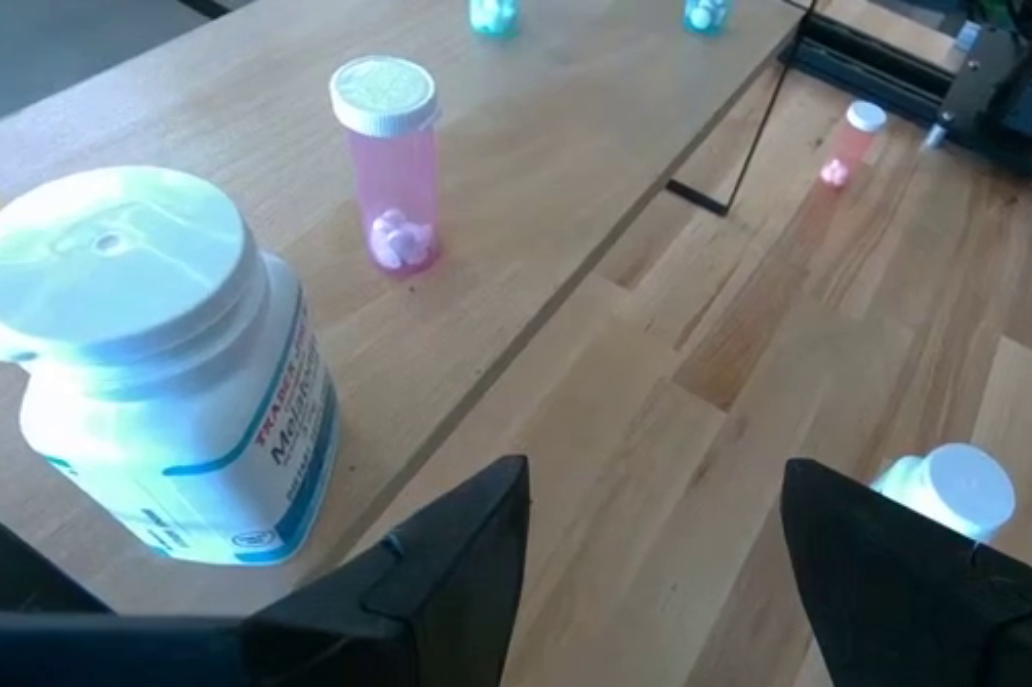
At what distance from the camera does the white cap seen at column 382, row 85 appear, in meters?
~0.172 m
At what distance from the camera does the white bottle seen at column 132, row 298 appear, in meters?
~0.100 m
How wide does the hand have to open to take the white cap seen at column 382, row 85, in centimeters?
~2.6 cm
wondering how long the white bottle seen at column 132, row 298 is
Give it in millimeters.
~86 mm
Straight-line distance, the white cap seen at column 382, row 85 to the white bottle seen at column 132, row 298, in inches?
~3.8 in
